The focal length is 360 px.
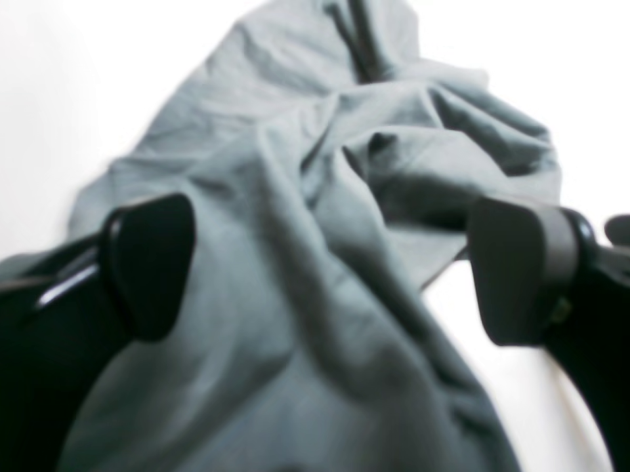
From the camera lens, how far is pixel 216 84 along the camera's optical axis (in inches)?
10.39

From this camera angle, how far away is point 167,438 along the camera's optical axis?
0.17 m

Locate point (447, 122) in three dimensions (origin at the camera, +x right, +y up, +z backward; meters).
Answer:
(0.090, 0.077, -0.237)

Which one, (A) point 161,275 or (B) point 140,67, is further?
(B) point 140,67

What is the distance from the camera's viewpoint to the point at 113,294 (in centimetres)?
7.1

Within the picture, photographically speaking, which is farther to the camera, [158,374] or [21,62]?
[21,62]

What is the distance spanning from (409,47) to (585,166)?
15.4 centimetres

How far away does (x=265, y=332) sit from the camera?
0.18 m

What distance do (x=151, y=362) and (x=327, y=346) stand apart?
85 millimetres

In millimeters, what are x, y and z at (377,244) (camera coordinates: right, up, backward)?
(30, -4, -173)

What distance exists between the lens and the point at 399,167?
7.70 inches

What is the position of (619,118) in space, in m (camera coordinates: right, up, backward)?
(0.223, 0.086, -0.247)

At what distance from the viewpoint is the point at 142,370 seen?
0.574ft

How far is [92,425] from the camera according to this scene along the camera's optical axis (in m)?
0.17

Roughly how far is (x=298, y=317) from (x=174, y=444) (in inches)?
3.28

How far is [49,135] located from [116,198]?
0.08 m

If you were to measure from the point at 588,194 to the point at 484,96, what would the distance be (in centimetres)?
9.7

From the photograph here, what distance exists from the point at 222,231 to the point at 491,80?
229mm

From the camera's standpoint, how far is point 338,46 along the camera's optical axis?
27.5cm

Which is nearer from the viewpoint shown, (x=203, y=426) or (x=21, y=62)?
(x=203, y=426)

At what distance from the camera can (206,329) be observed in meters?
0.17

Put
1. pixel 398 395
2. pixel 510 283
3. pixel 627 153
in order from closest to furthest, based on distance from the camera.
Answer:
pixel 510 283 < pixel 398 395 < pixel 627 153

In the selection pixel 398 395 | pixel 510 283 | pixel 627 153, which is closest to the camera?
pixel 510 283
